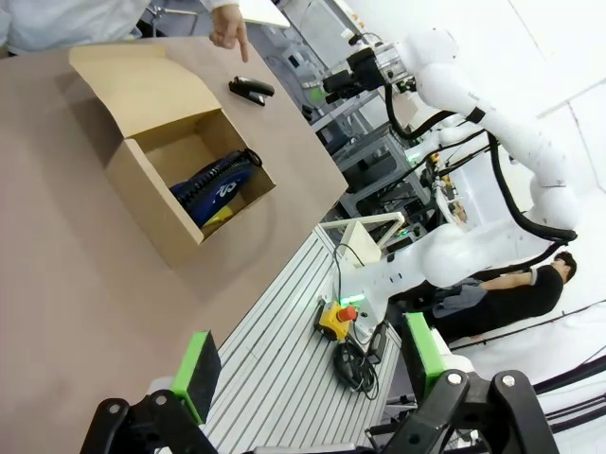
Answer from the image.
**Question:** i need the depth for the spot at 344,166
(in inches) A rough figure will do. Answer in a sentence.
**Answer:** In this image, the depth of the spot at 344,166 is roughly 104 in.

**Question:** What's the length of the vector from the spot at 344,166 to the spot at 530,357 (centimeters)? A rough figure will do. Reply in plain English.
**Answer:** Straight-line distance, the spot at 344,166 to the spot at 530,357: 220 cm.

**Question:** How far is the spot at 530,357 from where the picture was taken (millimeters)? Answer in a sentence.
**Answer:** The spot at 530,357 sits 2222 mm from the camera.

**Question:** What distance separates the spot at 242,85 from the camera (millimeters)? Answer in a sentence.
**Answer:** From the lens, the spot at 242,85 is about 792 mm away.

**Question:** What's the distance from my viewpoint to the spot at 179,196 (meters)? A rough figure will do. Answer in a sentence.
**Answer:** The spot at 179,196 lies at roughly 0.44 m from the camera.

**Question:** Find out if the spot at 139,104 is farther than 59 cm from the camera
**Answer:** nope

